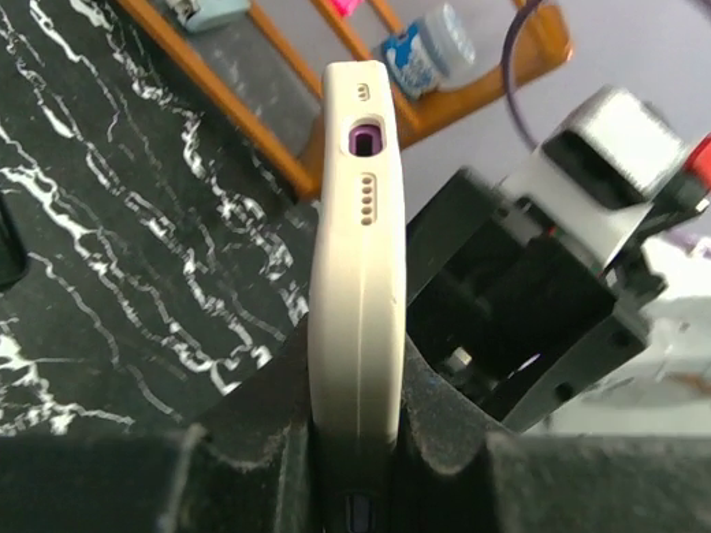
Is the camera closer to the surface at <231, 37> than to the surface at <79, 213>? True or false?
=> False.
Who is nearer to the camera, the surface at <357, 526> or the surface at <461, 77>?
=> The surface at <357, 526>.
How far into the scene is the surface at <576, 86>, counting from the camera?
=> Approximately 687 mm.
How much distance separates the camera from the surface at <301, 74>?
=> Approximately 710 mm.
